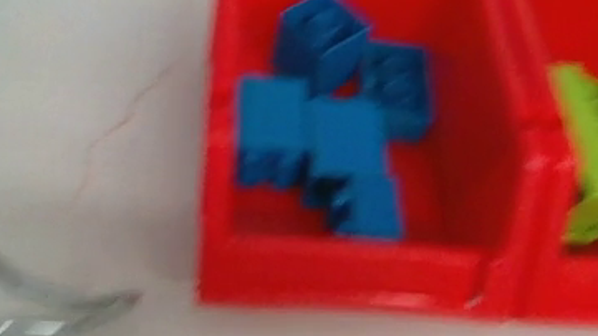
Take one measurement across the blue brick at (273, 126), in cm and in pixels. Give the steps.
True span ≈ 4.8 cm
Edge pixels: (273, 78), (273, 184)
Span in the image = 184 − 78 = 106 px
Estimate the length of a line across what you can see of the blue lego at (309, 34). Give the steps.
True span ≈ 4.5 cm
Edge pixels: (280, 16), (357, 65)
Span in the image = √((357 − 280)² + (65 − 16)²) = 91 px
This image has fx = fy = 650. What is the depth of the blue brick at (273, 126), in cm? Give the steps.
Distance = focal length × true span / span in the image = 650 × 4.8 / 106 = 29.4 cm
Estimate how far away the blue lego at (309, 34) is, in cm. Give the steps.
Distance = focal length × true span / span in the image = 650 × 4.5 / 91 = 32.1 cm
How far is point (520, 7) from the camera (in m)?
0.270
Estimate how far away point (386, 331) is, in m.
0.269
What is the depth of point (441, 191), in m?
0.299
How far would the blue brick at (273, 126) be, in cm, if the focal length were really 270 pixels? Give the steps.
Distance = focal length × true span / span in the image = 270 × 4.8 / 106 = 12.2 cm
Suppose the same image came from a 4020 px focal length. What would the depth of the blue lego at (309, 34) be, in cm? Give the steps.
Distance = focal length × true span / span in the image = 4020 × 4.5 / 91 = 198.8 cm
